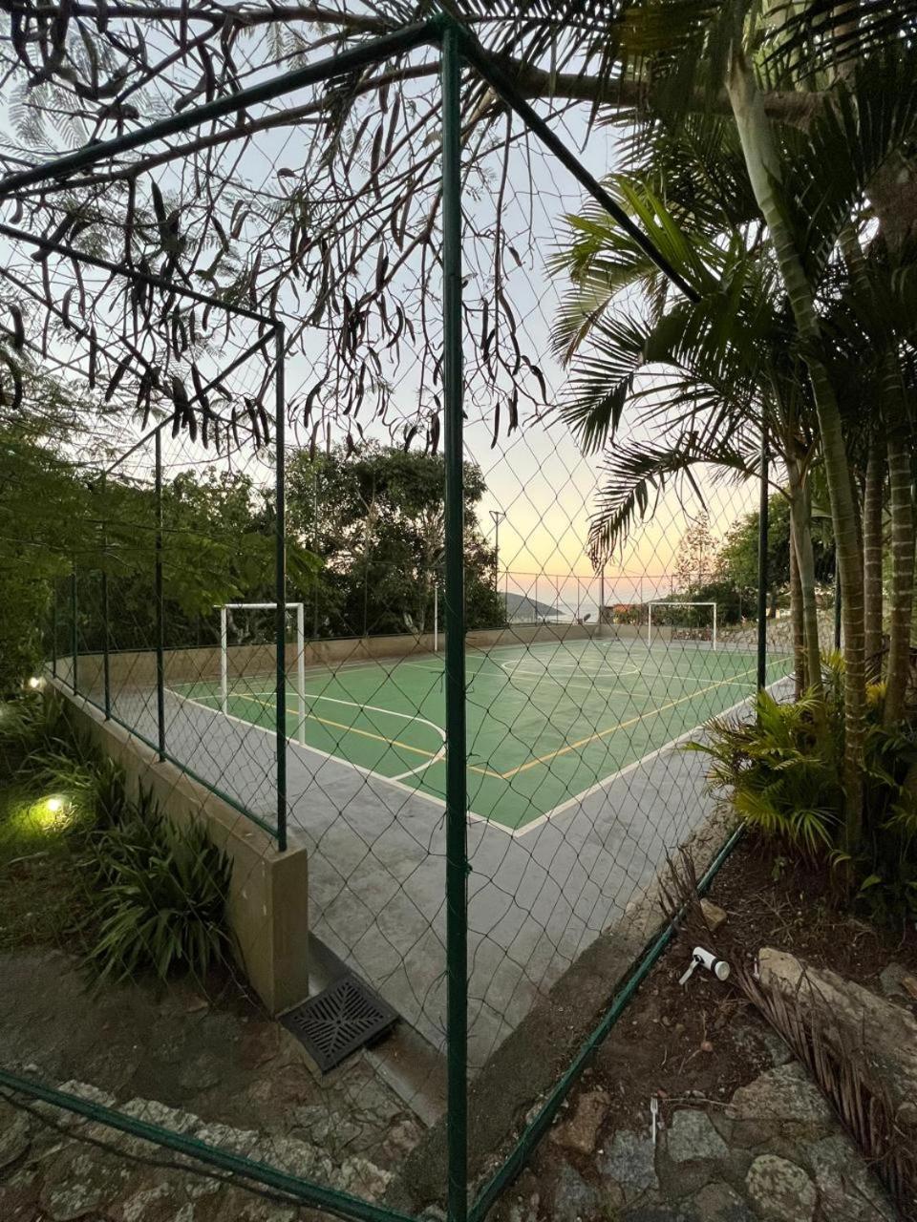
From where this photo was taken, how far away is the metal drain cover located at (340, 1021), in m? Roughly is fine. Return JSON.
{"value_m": 2.36}
